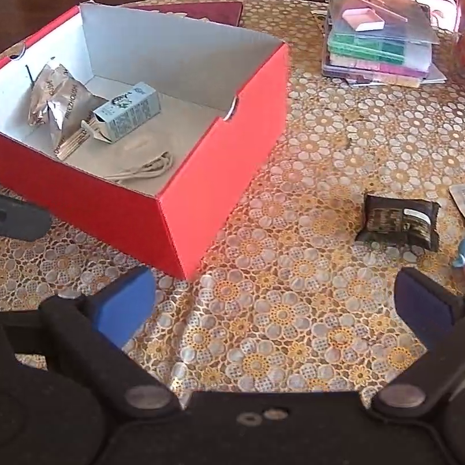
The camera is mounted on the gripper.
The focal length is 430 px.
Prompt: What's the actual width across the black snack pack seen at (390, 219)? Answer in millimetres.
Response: Around 39 mm across.

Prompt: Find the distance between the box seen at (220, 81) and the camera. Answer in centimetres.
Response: It's 45.4 cm away.

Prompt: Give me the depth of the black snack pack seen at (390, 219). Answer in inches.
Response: I'd say 13.9 in.

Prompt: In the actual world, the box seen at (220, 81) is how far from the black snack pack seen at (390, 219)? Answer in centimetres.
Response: Around 23.1 cm.

